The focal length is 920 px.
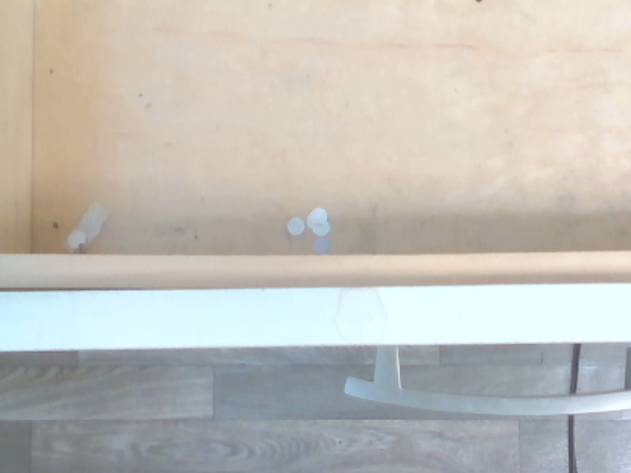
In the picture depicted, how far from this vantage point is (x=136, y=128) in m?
0.43

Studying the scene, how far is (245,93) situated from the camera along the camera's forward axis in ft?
1.40

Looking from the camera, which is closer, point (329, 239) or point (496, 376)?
point (329, 239)

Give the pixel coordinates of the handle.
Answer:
(520, 405)

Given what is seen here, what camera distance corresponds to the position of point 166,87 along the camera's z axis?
1.409 feet

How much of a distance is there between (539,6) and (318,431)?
2.532ft

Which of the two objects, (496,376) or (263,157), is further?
(496,376)

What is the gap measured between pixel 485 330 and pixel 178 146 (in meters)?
0.18

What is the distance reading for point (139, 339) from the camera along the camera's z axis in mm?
313

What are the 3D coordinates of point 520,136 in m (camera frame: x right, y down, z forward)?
(0.094, -0.046, 0.418)

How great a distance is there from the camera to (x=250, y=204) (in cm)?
42.1

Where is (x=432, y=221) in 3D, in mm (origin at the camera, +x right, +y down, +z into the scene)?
(53, -7, 415)

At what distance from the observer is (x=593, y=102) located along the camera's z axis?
1.371 ft

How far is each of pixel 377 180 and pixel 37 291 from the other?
0.526ft

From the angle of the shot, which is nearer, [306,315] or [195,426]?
[306,315]

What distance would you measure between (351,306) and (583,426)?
86.1cm

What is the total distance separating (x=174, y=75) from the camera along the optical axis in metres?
0.43

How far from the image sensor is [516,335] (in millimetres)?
307
